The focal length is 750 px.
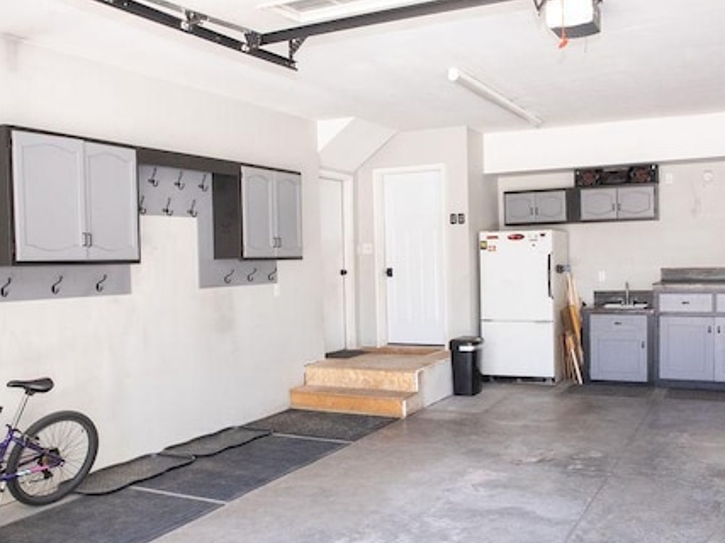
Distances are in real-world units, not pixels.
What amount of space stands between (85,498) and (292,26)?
3102mm

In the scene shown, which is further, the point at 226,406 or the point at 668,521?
the point at 226,406

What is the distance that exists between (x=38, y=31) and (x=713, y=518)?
4.67 m

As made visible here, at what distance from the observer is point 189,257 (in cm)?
587

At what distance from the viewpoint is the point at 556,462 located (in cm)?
504

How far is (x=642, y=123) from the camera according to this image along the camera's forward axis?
25.5 feet

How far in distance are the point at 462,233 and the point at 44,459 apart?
4.92m

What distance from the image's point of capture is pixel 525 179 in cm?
877

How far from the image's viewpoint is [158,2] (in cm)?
405

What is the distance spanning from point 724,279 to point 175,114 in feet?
19.0

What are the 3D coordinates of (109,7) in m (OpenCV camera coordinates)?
(-1.35, -1.41, 4.10)

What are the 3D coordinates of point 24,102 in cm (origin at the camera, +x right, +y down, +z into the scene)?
(-204, -102, 465)

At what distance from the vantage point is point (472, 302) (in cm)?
813

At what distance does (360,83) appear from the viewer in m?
5.96

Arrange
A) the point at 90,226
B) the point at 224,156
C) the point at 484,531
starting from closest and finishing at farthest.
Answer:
the point at 484,531
the point at 90,226
the point at 224,156

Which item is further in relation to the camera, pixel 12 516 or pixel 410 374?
pixel 410 374

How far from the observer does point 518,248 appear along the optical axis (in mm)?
7945

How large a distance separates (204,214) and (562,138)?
13.7ft

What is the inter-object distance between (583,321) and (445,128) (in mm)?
2573

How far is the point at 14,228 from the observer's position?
13.8ft

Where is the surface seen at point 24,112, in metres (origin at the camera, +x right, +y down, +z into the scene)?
(-2.04, -0.96, 4.65)

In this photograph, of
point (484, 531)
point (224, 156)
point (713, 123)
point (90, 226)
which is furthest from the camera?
point (713, 123)
